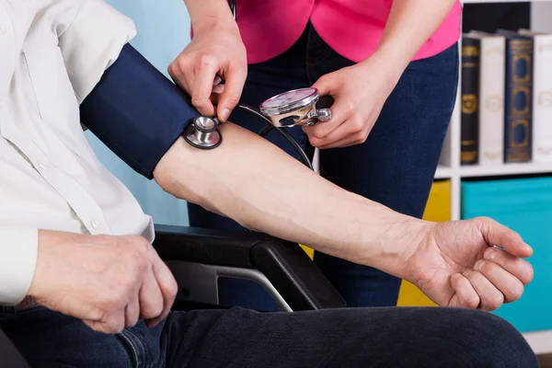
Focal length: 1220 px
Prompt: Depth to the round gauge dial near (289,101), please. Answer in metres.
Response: It's roughly 1.28 m from the lens.

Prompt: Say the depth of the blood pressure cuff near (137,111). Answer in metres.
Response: It's 1.34 m away.

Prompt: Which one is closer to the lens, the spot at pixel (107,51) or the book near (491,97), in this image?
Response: the spot at pixel (107,51)

